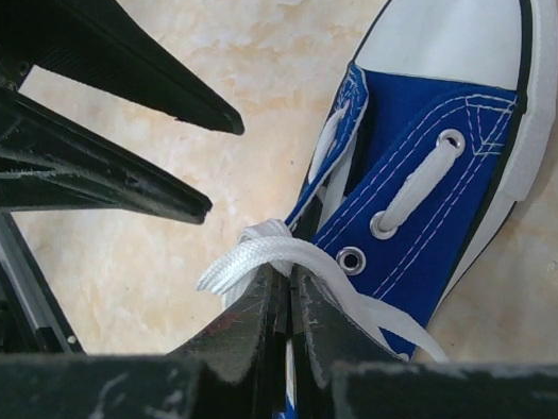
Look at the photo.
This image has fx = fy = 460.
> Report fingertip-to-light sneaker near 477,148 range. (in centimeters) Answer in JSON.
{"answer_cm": 7.2}
